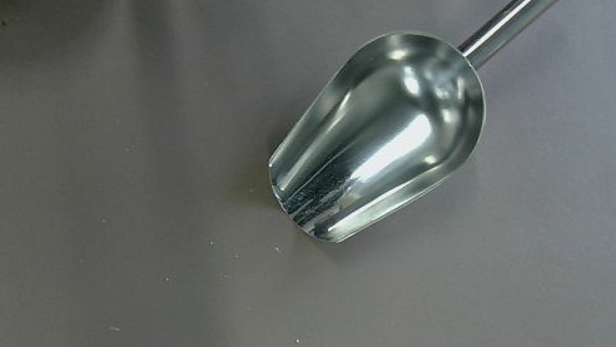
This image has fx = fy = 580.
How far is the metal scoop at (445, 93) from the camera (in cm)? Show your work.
True size: about 8.3 cm
Edges: (387, 35), (481, 129)
Apparent size = sqrt((481 - 387)^2 + (129 - 35)^2) = 133 px
Distance = focal length * true size / apparent size = 580 * 8.3 / 133 = 36.2 cm
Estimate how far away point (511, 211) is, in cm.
40.0
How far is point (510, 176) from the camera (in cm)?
40.1
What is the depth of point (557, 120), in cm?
40.4
